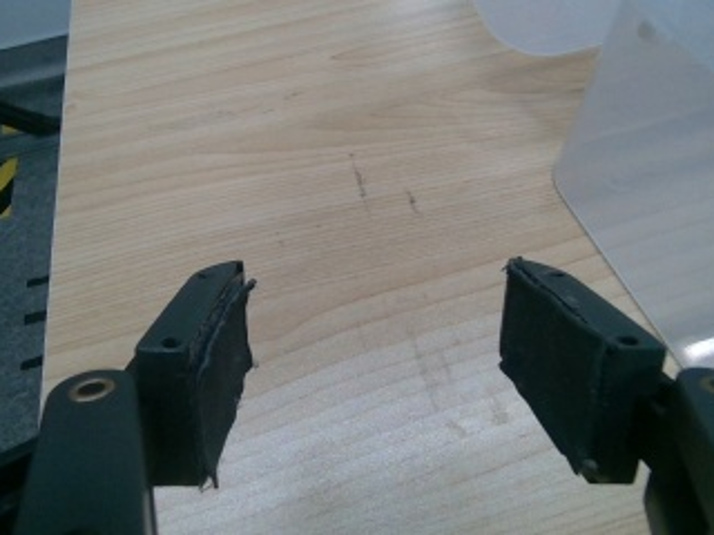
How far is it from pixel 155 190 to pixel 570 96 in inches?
8.70

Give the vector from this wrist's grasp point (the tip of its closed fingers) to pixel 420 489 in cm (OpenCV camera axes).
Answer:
(1.9, 6.7, 5.0)

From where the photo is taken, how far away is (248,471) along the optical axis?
16.8cm

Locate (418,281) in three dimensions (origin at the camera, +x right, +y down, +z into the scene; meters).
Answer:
(0.025, 0.006, 0.206)

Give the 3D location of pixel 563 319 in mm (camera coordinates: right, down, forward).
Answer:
(34, 9, 83)

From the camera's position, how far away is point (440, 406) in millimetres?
178

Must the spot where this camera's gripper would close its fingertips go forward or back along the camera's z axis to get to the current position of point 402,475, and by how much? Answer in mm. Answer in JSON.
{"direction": "forward", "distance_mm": 52}

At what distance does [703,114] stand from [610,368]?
0.112 metres

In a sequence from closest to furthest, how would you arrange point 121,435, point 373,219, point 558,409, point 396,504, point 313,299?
point 121,435
point 558,409
point 396,504
point 313,299
point 373,219

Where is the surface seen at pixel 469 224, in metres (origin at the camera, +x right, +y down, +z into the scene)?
(0.050, -0.020, 0.221)

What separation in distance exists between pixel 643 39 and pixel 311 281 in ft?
0.472

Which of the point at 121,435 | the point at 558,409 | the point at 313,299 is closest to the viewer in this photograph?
the point at 121,435

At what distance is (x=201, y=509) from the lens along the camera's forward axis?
161mm

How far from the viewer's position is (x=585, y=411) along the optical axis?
0.077 metres

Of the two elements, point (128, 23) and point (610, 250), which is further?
point (128, 23)

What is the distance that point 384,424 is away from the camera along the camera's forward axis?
0.175 m

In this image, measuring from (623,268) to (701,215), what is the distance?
4.6 cm

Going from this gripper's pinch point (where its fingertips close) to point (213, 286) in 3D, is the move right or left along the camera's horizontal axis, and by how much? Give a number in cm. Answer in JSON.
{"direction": "left", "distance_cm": 2.9}

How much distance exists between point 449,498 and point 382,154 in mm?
158

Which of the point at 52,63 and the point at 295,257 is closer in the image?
the point at 295,257

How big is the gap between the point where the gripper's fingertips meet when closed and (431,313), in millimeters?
89

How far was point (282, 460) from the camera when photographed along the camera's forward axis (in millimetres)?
169

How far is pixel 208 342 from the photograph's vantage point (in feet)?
0.255

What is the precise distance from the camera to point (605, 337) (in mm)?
73

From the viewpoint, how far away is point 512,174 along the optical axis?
235mm

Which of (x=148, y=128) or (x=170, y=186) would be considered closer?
(x=170, y=186)

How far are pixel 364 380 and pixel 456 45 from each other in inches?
8.29
